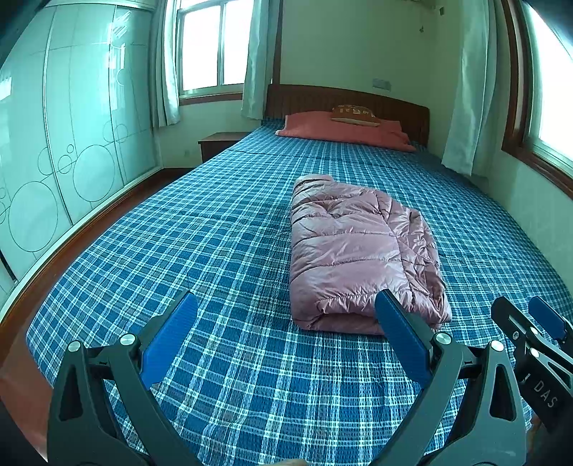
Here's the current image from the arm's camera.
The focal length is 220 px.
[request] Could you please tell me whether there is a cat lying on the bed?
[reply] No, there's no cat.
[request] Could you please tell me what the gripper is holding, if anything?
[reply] Nothing, it's empty.
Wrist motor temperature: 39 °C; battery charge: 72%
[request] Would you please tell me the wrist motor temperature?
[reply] The wrist motor temperature is 39 °C.
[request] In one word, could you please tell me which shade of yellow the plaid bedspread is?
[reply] Blue
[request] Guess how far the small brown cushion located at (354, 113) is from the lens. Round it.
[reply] 1.4 metres
